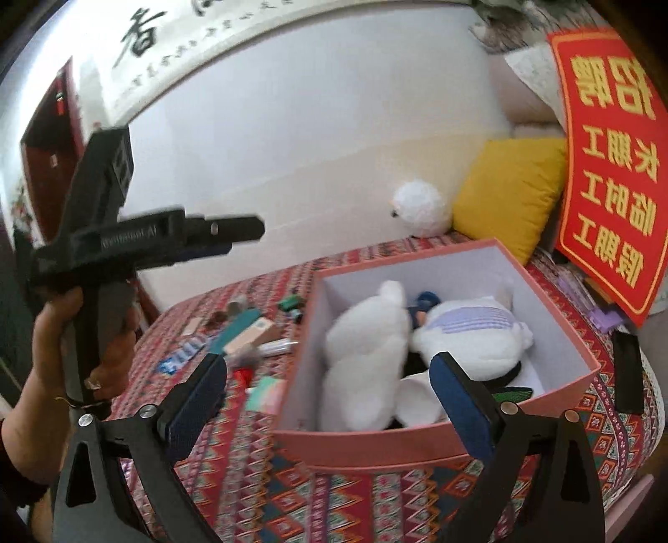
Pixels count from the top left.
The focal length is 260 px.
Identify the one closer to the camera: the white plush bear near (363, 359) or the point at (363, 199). the white plush bear near (363, 359)
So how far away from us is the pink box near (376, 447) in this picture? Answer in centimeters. ~21.8 cm
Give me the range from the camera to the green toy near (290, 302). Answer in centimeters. ~64.2 cm
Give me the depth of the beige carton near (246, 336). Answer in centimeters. ~54.6 cm
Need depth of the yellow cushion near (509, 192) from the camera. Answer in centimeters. ~52.9 cm
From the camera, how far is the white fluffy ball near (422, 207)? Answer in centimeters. ~74.0 cm
